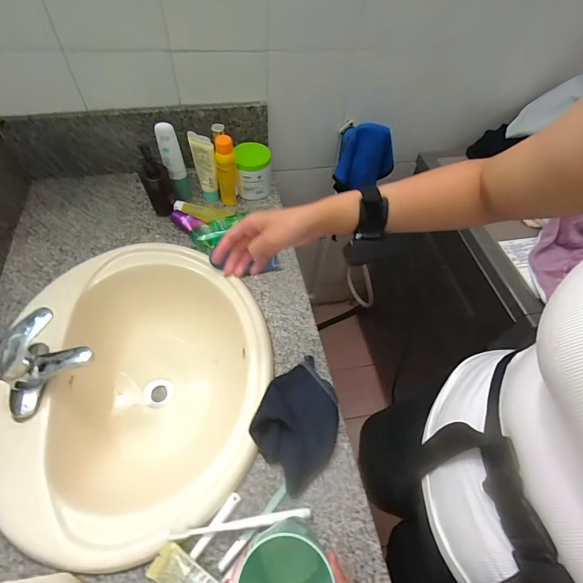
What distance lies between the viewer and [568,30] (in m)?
0.86

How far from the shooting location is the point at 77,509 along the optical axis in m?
0.46

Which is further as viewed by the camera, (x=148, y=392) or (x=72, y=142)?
(x=72, y=142)

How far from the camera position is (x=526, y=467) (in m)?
0.29

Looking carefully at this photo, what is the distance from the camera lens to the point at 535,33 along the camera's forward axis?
32.88 inches

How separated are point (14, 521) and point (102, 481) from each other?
0.453ft

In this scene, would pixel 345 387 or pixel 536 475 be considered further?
pixel 345 387

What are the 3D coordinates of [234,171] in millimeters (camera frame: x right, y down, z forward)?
(-123, -259, 741)

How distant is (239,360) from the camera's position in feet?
2.44

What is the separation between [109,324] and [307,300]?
1.286ft

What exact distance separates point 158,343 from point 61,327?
6.83 inches

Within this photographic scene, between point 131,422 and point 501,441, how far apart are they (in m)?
0.62

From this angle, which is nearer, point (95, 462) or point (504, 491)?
point (504, 491)

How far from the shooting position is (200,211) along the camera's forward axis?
773 mm

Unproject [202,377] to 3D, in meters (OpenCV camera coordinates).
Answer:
(-0.189, 0.183, 0.730)

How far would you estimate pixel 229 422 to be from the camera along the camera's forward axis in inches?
28.45

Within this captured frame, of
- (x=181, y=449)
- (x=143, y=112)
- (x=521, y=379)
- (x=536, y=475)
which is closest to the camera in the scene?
(x=536, y=475)

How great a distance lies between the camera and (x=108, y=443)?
62.4cm

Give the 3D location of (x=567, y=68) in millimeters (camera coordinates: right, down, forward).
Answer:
(764, -618, 954)

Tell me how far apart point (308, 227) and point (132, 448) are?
1.730 ft

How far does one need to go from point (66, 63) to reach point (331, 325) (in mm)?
1206

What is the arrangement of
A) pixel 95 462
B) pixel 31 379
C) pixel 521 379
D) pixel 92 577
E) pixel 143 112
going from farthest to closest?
1. pixel 143 112
2. pixel 95 462
3. pixel 31 379
4. pixel 92 577
5. pixel 521 379

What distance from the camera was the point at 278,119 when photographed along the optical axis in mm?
827
